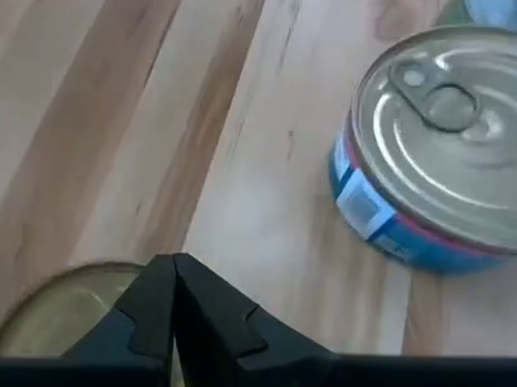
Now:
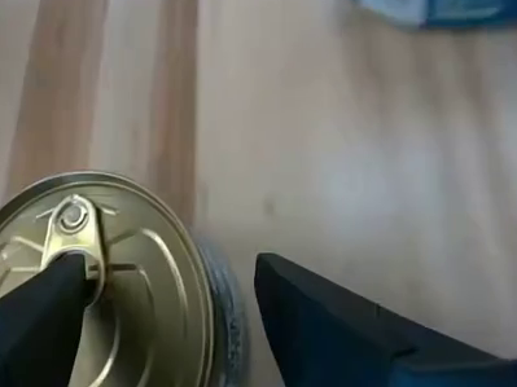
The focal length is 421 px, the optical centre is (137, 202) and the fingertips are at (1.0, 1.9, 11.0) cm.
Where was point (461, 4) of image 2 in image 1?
[392, 246]
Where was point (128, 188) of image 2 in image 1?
[125, 270]
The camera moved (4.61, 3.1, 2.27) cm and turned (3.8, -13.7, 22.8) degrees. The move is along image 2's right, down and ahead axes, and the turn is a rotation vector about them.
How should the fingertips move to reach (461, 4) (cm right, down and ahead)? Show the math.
In image 1: (392, 246)
Lens distortion: small
With the camera's turn undone = (392, 246) rotated by (-3.8, 13.7, -22.8) degrees = (557, 139)
Disparity in y = 139 - 4 = 135 px
Pixels from centre = 139 - 202 = -63 px
Depth = (focal length * move down - pixels from centre * move ahead) / disparity = (421 * 3.1 - (-63) * 2.27) / 135 = (1305.1 - (-143.01)) / 135 = 1448.11 / 135 = 10.7 cm
Right of the camera: about 8.4 cm
Down from the camera: about -5.1 cm
Offset = (right, down, depth) - fingertips = (8.4, -5.1, 10.7) - (1.0, 1.9, 11.0) = (7.4, -7.0, -0.3) cm
Is that point where the fingertips would close? no
